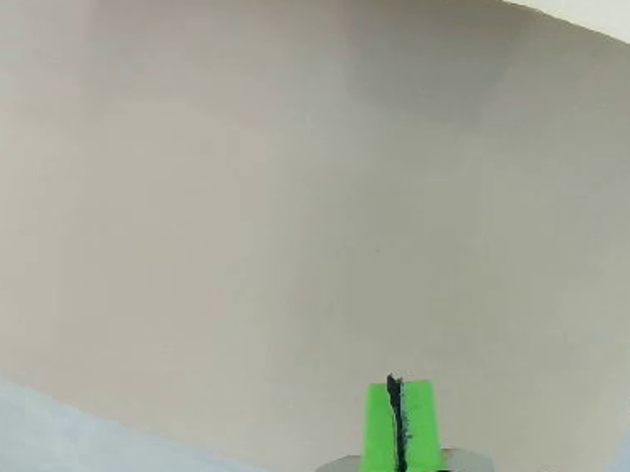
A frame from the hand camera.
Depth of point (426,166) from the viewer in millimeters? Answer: 368 mm
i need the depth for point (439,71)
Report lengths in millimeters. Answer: 348 mm
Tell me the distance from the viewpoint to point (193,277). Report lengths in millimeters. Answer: 418 mm
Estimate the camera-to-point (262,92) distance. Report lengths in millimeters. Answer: 369 mm
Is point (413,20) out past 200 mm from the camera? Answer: yes
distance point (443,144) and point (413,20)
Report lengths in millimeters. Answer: 78 mm
